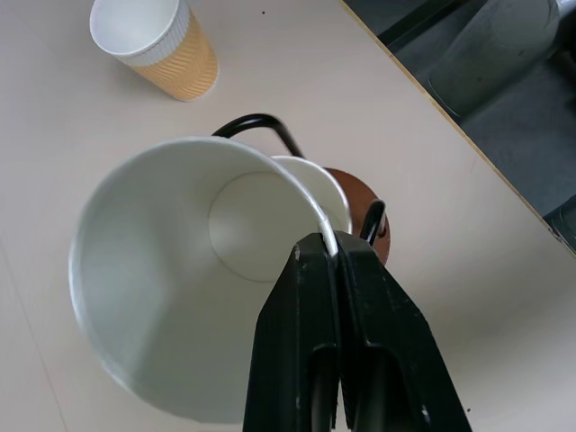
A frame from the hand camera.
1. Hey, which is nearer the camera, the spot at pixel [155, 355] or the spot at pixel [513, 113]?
the spot at pixel [155, 355]
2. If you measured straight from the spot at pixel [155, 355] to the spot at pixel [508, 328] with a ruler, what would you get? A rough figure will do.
23 cm
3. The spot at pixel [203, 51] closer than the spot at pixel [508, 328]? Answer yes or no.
no
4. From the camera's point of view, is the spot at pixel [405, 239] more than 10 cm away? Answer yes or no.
yes
